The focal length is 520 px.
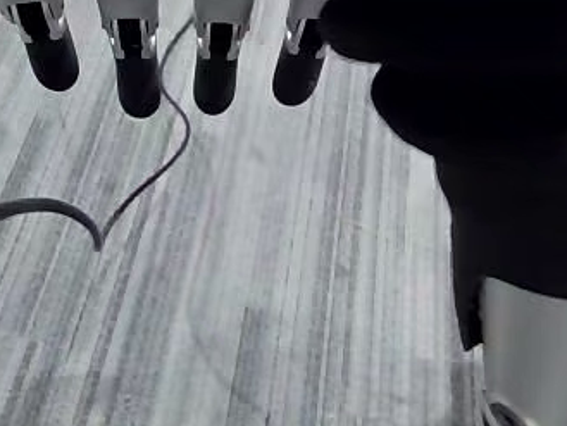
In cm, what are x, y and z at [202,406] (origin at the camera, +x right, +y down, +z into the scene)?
(-8.6, 20.0, 55.5)

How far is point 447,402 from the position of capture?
1.938ft

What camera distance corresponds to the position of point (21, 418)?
0.527 metres

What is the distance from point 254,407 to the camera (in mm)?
566

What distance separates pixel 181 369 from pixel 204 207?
0.188 metres

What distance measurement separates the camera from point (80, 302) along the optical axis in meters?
0.579

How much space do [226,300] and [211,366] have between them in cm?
7.2

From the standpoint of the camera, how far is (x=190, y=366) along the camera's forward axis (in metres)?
0.569

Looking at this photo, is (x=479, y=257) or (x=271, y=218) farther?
(x=271, y=218)

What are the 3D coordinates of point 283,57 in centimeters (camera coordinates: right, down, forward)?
(0.0, -4.9, 16.1)

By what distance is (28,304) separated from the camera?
57.0cm

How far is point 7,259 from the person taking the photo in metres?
0.582

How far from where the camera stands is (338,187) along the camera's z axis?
0.669 m

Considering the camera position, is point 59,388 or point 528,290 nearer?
point 528,290

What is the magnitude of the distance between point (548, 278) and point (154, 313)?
559 millimetres

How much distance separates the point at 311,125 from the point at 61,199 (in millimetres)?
334

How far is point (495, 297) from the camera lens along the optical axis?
0.074 m

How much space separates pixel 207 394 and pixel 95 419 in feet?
0.379

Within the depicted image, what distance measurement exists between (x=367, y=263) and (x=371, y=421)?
0.558 feet

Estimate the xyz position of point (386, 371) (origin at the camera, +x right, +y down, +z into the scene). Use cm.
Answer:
(11.0, 17.1, 59.5)
